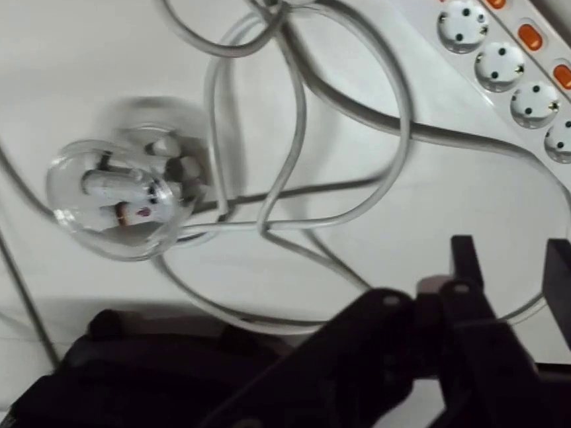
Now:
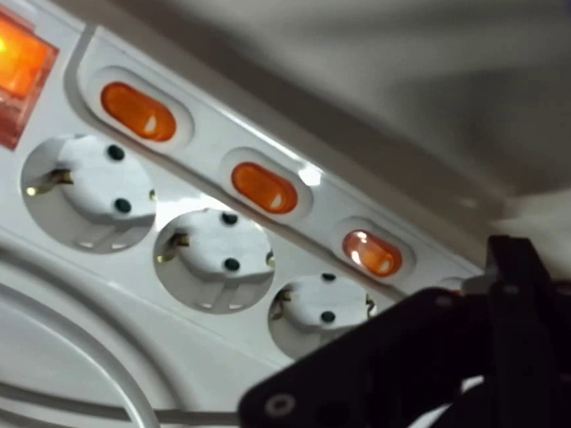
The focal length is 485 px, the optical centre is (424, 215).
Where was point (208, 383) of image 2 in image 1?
[428, 106]
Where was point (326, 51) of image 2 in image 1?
out of view
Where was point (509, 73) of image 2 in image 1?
out of view
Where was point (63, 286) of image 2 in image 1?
[376, 37]
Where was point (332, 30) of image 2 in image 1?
out of view
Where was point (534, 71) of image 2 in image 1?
out of view
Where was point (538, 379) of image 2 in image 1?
on the gripper
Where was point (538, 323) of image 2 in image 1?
on the gripper
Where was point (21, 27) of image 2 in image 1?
out of view
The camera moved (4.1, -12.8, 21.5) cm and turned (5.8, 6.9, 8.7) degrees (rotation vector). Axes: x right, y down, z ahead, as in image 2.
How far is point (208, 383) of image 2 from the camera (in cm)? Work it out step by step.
Match in image 1: (428, 106)
Lens distortion: small
Without the rotation = (428, 106) rotated by (-5.8, -6.9, -8.7) degrees = (357, 161)
Shift in y = 161 - 383 = -222 px
Pixels from centre = 161 - 215 = -54 px
Depth = (focal length * move down - pixels from centre * move ahead) / shift = (485 * (-12.8) - (-54) * 21.5) / (-222) = (-6208 - (-1161)) / (-222) = -5047 / (-222) = 22.7 cm
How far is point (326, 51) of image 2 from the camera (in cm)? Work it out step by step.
Match in image 1: out of view, so can't triangulate
Depth ~ 17.8 cm
